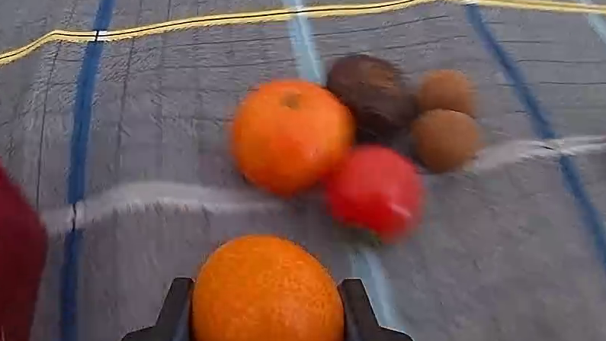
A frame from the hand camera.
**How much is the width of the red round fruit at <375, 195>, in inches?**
1.2 inches

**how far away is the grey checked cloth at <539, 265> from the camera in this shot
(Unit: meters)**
0.148 meters

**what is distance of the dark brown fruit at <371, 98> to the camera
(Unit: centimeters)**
16.8 centimeters

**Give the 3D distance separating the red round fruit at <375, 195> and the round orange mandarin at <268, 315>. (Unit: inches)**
2.4 inches

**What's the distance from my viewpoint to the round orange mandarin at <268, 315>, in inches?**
3.6 inches

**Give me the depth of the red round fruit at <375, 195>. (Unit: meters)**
0.141 meters

